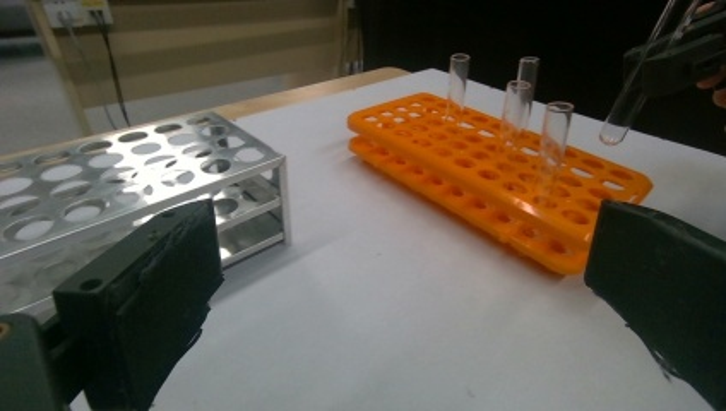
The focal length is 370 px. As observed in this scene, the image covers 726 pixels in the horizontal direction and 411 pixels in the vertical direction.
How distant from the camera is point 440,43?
1.385 meters

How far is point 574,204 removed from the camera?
0.259m

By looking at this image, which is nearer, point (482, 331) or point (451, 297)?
point (482, 331)

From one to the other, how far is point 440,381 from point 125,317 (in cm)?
18.1

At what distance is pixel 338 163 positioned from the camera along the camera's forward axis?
386mm

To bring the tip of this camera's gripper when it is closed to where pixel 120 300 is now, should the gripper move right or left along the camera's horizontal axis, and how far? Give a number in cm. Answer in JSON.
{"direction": "left", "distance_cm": 4.7}

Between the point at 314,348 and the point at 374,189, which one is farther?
the point at 374,189

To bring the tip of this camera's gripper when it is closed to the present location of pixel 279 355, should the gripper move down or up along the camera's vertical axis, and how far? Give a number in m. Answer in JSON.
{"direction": "down", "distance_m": 0.076}

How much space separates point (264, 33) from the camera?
1615 mm

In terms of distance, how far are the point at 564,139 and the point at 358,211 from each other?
164 mm

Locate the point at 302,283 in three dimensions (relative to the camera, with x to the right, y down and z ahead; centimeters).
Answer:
(-4.1, 5.3, 25.2)

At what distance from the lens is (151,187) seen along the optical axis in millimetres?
205

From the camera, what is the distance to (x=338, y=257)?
27.4 cm

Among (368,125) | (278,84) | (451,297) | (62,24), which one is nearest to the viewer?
(451,297)

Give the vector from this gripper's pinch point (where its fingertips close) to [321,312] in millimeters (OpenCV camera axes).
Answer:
(-36, 59, 119)

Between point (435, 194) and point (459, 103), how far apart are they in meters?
0.086

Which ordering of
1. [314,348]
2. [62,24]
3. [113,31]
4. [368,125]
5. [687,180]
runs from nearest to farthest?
[314,348]
[368,125]
[687,180]
[62,24]
[113,31]

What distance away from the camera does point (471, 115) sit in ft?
1.254

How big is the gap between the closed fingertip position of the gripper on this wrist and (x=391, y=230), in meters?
0.190

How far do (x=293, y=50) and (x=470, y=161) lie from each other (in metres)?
1.646

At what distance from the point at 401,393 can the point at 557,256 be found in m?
0.141

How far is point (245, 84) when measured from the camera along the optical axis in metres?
1.689

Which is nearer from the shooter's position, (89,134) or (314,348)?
(314,348)

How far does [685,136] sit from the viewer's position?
0.903 m

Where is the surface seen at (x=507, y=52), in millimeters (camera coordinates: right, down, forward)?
(468, -496, 1194)

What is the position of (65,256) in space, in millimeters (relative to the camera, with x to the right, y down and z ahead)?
(-157, 27, 195)

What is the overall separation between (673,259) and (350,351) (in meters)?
0.173
